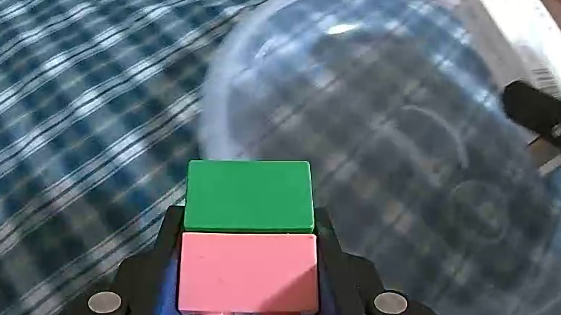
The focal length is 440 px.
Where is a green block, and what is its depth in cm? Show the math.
Position in the image: (229, 195)
Edges: (187, 196), (312, 197)
Size in pixels = √((312 - 187)² + (197 - 196)²) = 125 px
Physical size ≈ 3.1 cm
Depth = focal length · physical size / size in pixels = 440 · 3.1 / 125 = 10.9 cm
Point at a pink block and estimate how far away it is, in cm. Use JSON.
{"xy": [237, 279], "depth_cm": 9.5}
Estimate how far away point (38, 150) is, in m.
0.211
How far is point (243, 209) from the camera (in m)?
0.106
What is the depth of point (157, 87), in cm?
24.4
